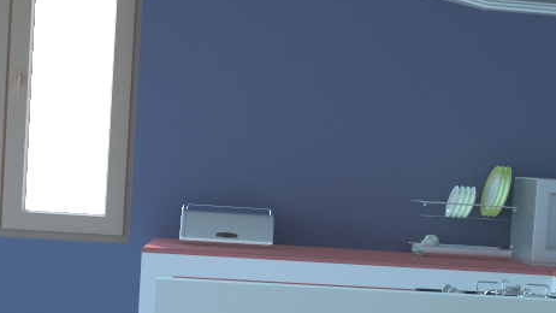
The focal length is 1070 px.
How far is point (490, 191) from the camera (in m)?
4.46
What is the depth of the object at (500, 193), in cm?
449.2
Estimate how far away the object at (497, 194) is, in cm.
448.9
